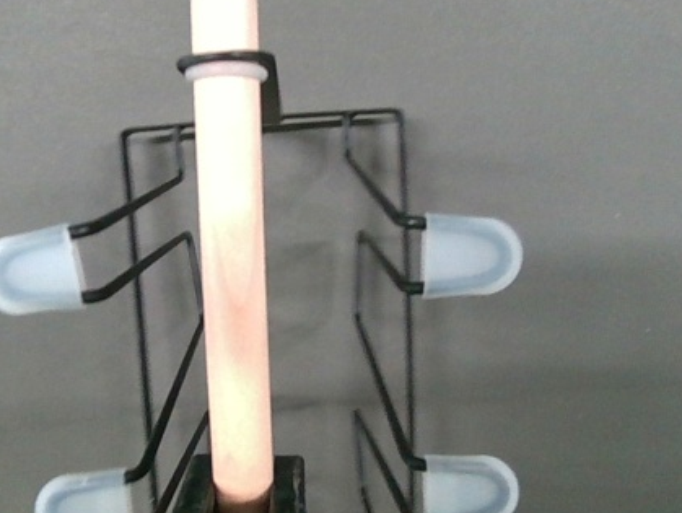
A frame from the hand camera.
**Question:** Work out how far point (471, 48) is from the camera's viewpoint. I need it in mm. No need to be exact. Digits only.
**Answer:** 311

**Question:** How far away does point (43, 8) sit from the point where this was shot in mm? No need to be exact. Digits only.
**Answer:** 294

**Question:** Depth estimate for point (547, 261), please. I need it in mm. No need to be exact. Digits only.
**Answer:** 334

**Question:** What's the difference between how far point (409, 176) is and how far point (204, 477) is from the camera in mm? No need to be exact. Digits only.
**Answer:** 177

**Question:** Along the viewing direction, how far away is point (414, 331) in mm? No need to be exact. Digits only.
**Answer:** 337

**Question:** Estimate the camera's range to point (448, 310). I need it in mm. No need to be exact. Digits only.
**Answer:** 336

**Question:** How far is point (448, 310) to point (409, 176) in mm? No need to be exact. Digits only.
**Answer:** 73

